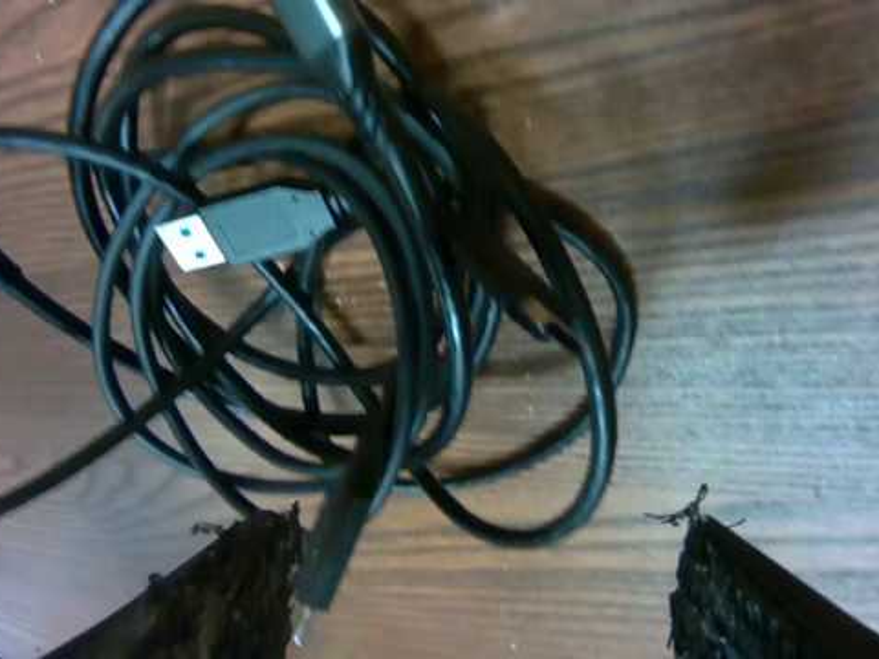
With the gripper opened to 30 mm, will the connector at (x=266, y=222) fit between the fingers?
Yes.

distance camera the connector at (x=266, y=222)
Looks like 128 mm.

